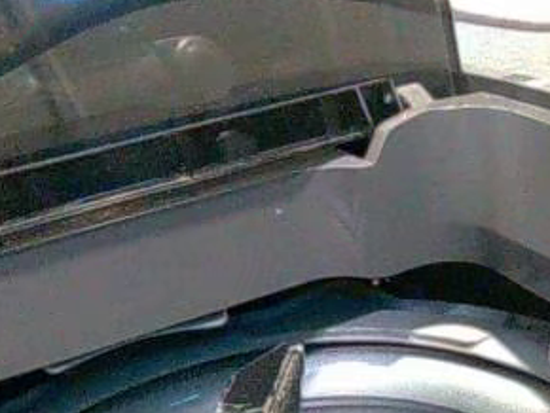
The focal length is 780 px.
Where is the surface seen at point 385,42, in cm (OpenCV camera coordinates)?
(6.3, -9.2, 44.4)

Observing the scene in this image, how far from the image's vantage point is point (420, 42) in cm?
44.7

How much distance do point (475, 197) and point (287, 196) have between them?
0.336 feet

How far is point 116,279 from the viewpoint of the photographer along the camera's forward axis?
1.328 ft

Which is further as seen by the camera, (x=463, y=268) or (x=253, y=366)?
(x=463, y=268)

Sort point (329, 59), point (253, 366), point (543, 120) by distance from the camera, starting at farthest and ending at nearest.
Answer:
1. point (329, 59)
2. point (543, 120)
3. point (253, 366)

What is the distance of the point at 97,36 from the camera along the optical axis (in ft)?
1.344

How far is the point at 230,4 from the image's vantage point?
1.387 ft

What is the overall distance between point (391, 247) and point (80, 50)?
0.640 ft

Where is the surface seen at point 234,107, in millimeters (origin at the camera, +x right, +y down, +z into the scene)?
(-21, -53, 422)

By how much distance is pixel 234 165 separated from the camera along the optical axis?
419 mm

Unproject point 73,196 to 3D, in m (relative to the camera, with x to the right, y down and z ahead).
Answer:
(-0.103, -0.005, 0.405)

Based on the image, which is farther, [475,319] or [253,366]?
[475,319]

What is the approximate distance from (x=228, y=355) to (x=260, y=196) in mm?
127

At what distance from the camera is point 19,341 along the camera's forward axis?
40.2 centimetres

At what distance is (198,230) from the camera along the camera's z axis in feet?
1.338

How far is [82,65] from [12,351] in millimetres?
151

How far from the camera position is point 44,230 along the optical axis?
0.398m

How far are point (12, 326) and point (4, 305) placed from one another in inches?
0.49

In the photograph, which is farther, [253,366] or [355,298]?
[355,298]

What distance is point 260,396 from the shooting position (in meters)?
0.091

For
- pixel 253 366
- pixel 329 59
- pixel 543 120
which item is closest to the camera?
pixel 253 366

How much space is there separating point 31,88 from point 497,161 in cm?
24.3
